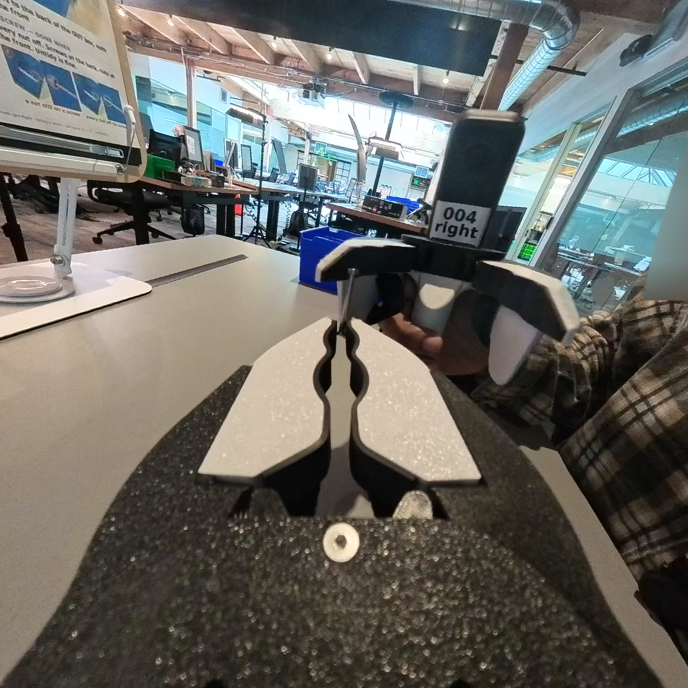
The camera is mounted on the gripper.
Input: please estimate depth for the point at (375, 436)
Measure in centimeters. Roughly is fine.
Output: 7cm
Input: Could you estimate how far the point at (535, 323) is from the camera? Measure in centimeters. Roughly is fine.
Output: 12cm
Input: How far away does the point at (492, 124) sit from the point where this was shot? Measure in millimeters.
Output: 176mm
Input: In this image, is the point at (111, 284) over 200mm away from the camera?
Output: Yes
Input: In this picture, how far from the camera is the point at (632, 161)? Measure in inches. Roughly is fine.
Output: 107in
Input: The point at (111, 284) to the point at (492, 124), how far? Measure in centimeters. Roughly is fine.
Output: 50cm
